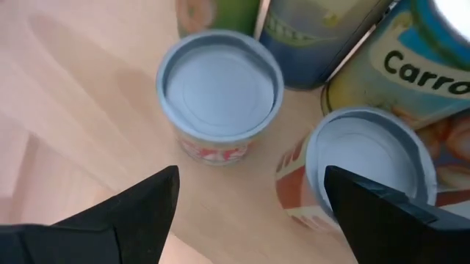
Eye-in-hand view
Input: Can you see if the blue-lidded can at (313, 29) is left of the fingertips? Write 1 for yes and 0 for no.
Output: 0
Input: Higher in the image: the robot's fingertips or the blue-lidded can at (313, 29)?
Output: The blue-lidded can at (313, 29)
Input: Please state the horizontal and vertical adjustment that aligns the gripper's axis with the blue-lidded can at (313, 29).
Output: 0.03m right, 0.06m up
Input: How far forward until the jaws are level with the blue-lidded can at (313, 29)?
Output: About 0.05m
